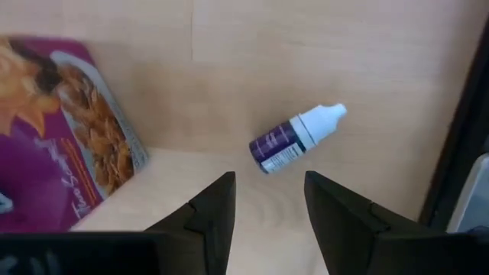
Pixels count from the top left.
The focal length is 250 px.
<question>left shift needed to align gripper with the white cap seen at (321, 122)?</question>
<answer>no</answer>
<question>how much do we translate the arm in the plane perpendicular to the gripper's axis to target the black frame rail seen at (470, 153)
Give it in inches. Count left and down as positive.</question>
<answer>(-3.9, -0.3)</answer>
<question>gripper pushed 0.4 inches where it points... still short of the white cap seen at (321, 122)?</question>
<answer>yes</answer>
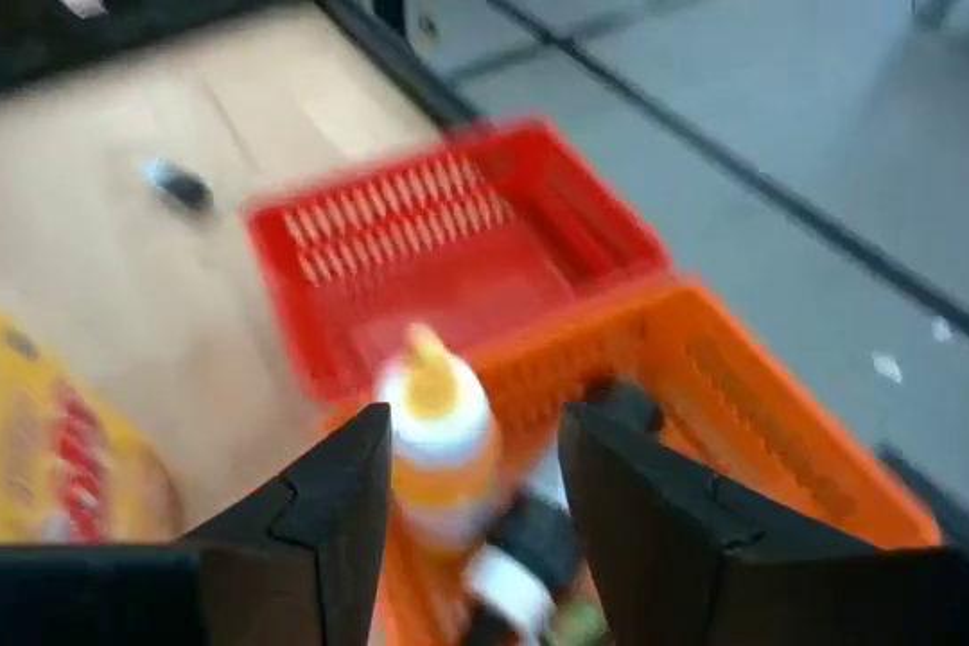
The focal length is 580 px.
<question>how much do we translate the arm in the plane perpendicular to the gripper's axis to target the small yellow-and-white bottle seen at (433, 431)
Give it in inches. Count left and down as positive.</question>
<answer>(+0.3, +0.7)</answer>
